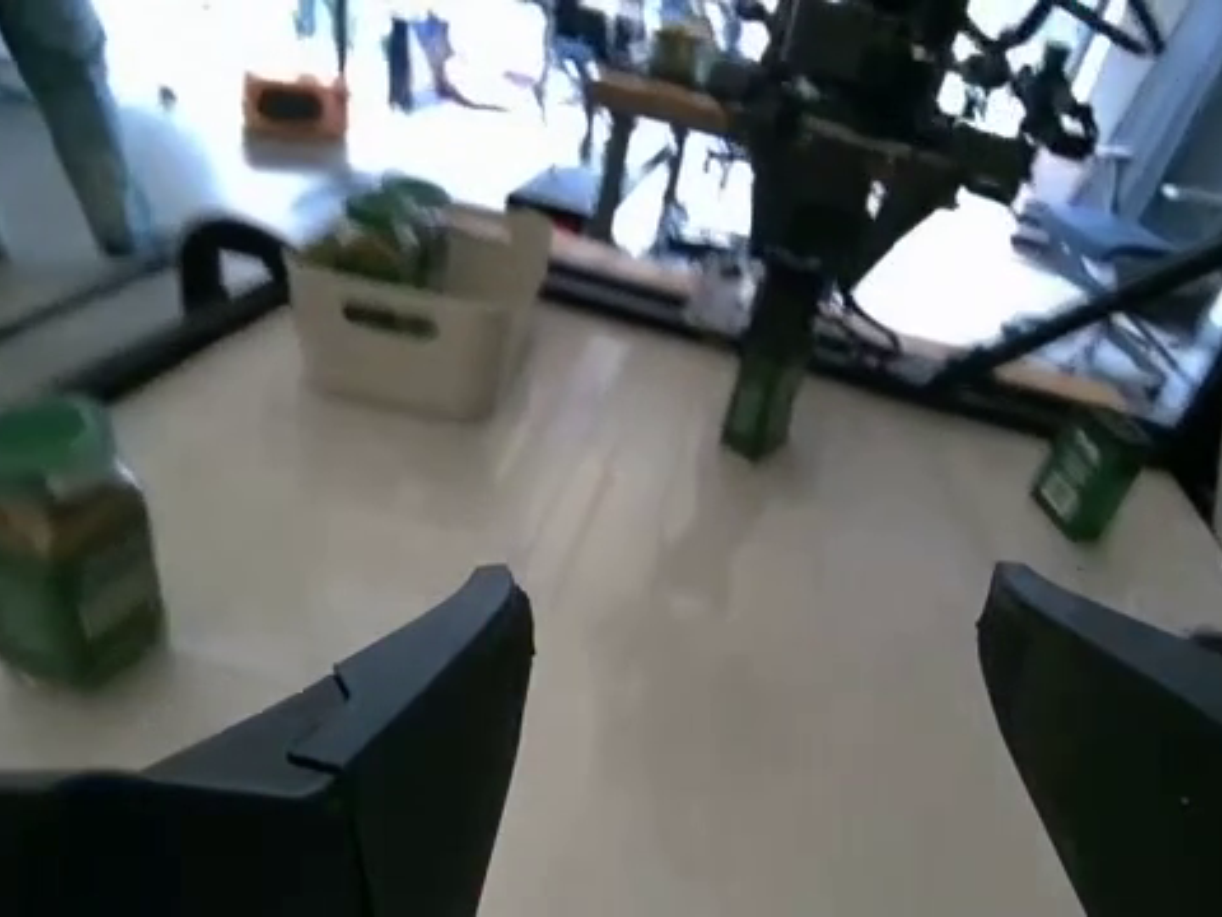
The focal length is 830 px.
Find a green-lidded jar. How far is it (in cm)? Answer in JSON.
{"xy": [49, 510], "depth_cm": 27.2}
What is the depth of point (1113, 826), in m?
0.08
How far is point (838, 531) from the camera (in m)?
0.51
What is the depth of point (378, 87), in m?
3.00
